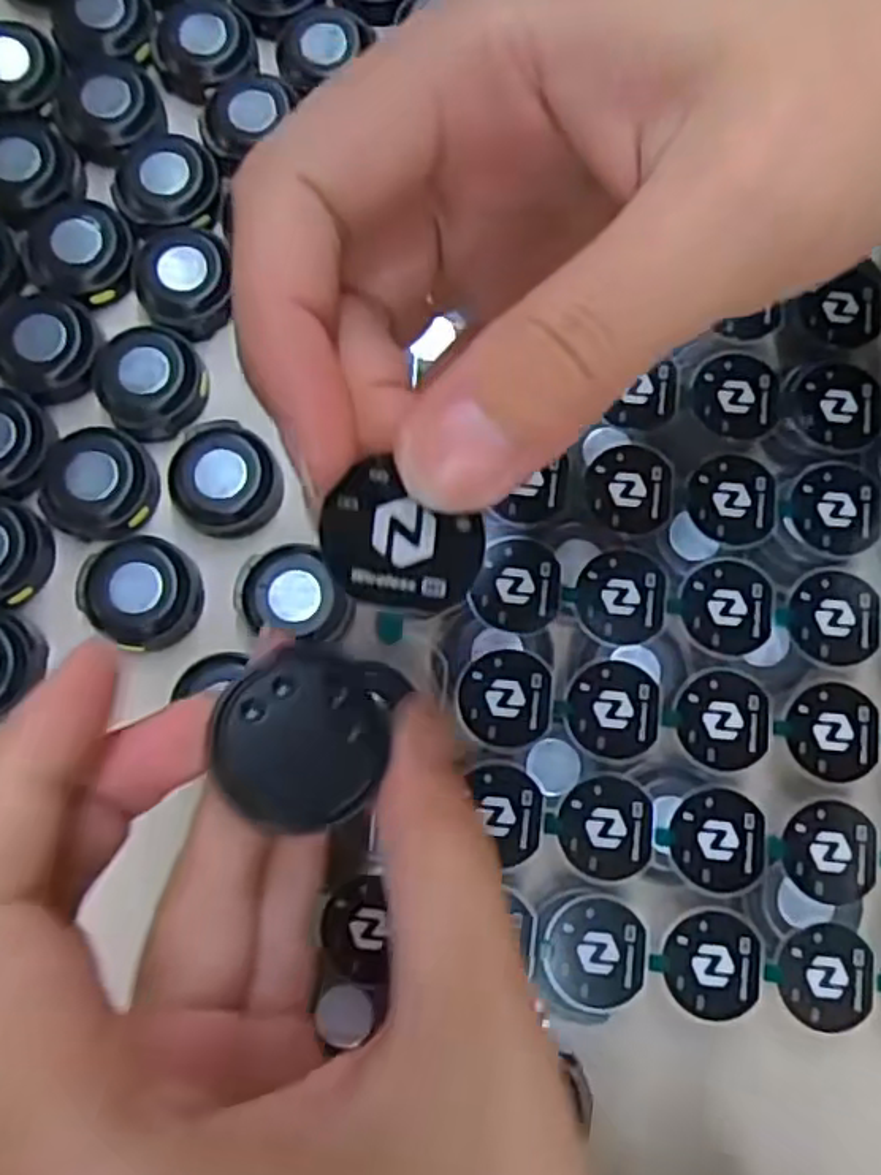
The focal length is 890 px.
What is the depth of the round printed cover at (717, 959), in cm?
21.0
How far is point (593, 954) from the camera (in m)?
0.21
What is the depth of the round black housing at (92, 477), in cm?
24.0
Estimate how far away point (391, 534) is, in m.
0.12
